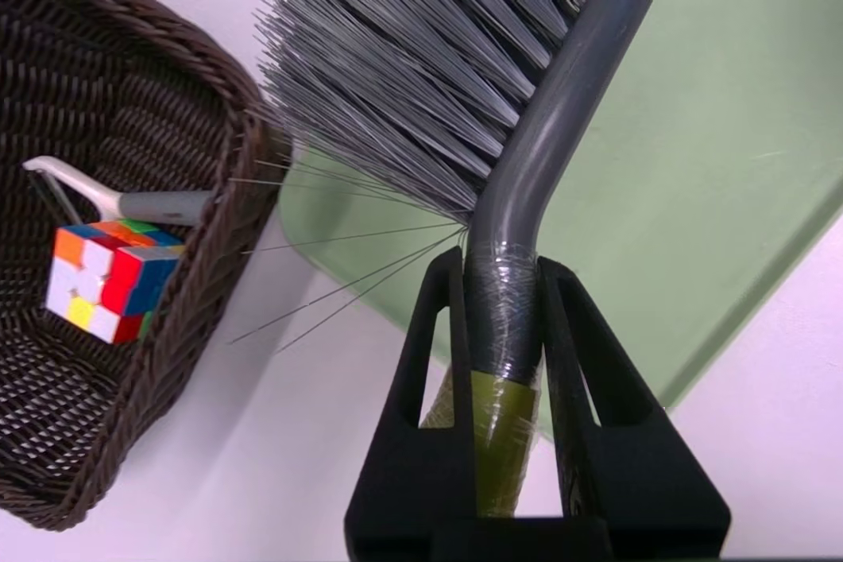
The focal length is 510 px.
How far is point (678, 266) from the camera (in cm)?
28.1
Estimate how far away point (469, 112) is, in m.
0.124
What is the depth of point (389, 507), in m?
0.072
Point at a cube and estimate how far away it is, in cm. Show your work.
Position in the image: (105, 279)
Endpoints: (79, 328), (130, 220)
Span in the image = √((130 - 79)² + (328 - 220)²) = 119 px
True span ≈ 7.2 cm
Depth = focal length × true span / span in the image = 510 × 7.2 / 119 = 30.9 cm
